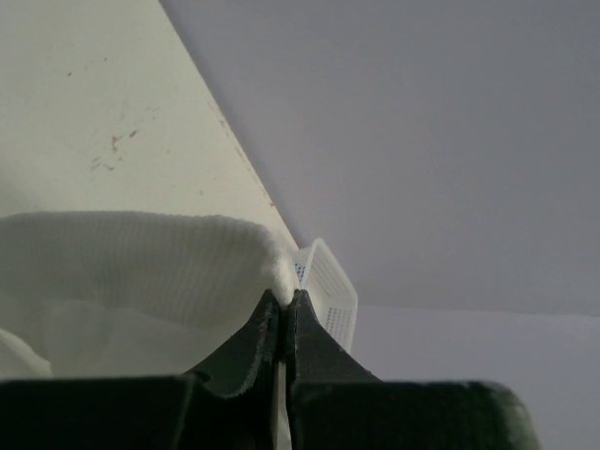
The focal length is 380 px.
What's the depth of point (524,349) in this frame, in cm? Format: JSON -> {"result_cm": 95.5}
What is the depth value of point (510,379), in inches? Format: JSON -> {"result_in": 36.3}
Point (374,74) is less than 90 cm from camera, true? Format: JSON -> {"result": true}
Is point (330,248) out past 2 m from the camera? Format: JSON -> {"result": false}
